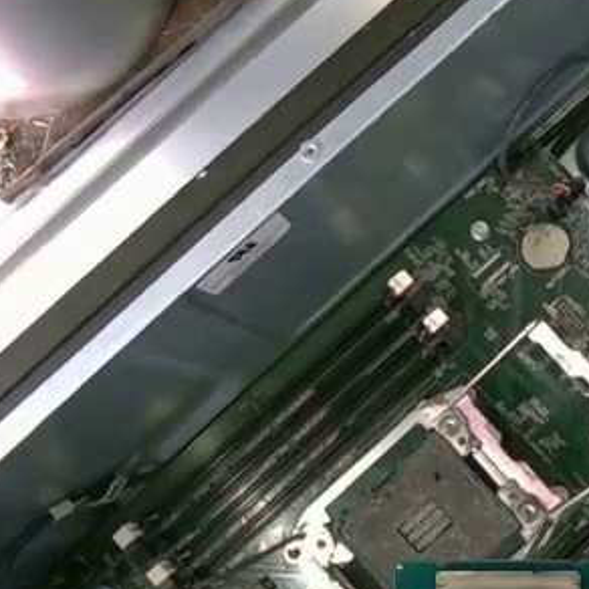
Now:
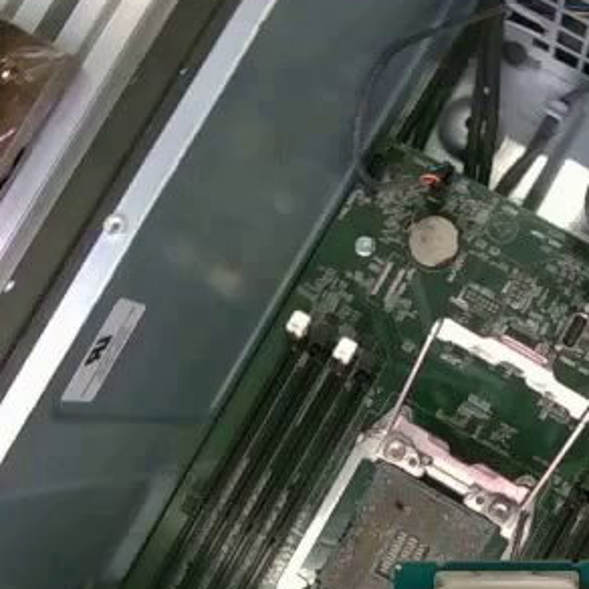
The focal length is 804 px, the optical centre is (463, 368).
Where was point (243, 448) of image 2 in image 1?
[312, 378]
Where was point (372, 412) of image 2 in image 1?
[439, 384]
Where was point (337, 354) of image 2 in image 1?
[427, 321]
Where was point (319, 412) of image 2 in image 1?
[391, 368]
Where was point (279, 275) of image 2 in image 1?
[394, 232]
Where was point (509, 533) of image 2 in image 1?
[529, 534]
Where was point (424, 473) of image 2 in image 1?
[470, 454]
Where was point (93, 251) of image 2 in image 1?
[284, 166]
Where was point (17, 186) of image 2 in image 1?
[175, 76]
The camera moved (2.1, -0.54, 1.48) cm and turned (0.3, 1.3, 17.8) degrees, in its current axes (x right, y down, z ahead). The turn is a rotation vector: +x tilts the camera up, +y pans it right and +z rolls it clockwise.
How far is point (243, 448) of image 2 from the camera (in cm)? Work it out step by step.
In image 1: (312, 378)
Lens distortion: small
With the camera's turn undone = (312, 378) rotated by (-0.3, -1.3, -17.8) degrees = (304, 431)
Disparity in x = 304 - 243 = 61 px
Pixels from centre = 304 - 463 = -159 px
Depth = (focal length * move right - pixels from centre * move ahead) / disparity = (804 * 2.1 - (-159) * 1.48) / 61 = (1688.4 - (-235.32)) / 61 = 1923.72 / 61 = 31.5 cm
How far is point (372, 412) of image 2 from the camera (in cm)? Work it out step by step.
In image 1: (439, 384)
Lens distortion: small
With the camera's turn undone = (439, 384) rotated by (-0.3, -1.3, -17.8) degrees = (428, 398)
Disparity in x = 428 - 372 = 56 px
Pixels from centre = 428 - 463 = -35 px
Depth = (focal length * move right - pixels from centre * move ahead) / disparity = (804 * 2.1 - (-35) * 1.48) / 56 = (1688.4 - (-51.8)) / 56 = 1740.2 / 56 = 31.1 cm
